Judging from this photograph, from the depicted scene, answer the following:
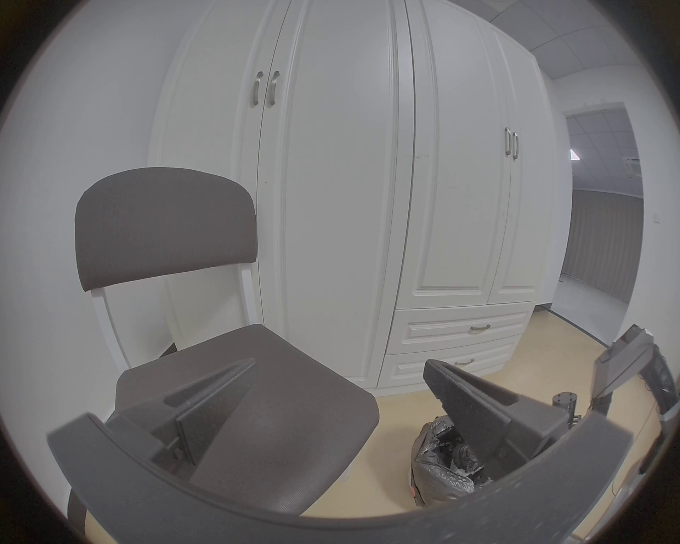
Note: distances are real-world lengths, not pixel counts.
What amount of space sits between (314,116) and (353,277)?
1.431 ft

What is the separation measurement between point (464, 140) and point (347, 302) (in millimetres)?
605

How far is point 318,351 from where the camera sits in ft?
1.89

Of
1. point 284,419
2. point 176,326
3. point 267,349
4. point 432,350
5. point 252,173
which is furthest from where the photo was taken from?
point 432,350

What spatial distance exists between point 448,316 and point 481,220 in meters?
0.34

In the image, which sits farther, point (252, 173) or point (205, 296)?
point (205, 296)

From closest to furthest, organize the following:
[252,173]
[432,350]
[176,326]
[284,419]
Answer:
[284,419]
[252,173]
[176,326]
[432,350]

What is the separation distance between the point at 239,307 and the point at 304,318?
198 mm

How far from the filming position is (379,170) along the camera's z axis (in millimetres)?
425

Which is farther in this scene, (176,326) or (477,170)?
(176,326)

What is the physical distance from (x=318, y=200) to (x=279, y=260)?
0.18 metres

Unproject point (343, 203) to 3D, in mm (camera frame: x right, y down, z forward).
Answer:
(10, -175, 444)

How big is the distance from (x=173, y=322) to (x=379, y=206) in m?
0.73

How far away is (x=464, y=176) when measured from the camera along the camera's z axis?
0.44 m

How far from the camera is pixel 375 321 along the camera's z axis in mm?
556

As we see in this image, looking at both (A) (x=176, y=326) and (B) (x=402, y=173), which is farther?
(A) (x=176, y=326)

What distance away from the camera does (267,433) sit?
0.18m

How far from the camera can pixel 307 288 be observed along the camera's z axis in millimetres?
505

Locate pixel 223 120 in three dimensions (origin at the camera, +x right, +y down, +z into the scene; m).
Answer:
(-0.306, -0.403, 0.347)

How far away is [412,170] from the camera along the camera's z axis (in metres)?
0.43

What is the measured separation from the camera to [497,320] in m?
0.61

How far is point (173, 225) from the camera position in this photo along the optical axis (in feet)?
0.87

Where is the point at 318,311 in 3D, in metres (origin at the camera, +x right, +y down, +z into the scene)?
(-0.060, 0.114, 0.530)
